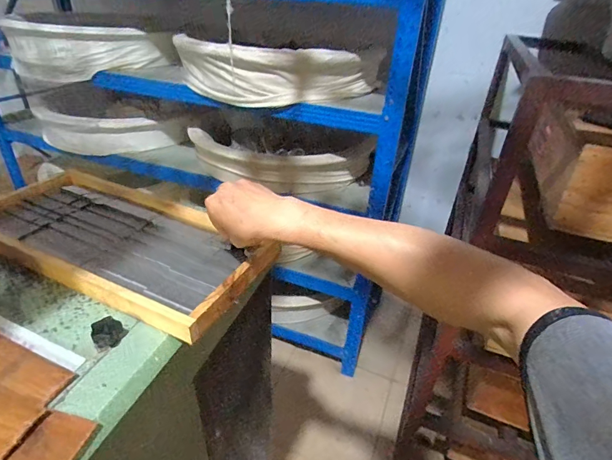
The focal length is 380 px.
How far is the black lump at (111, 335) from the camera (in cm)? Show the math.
Opposite edges: (94, 345), (127, 329)
Real size ≈ 4.0 cm
Size in pixels = sqrt((127 - 94)^2 + (345 - 329)^2) = 37 px
Depth = focal length * real size / size in pixels = 380 * 4.0 / 37 = 41.1 cm
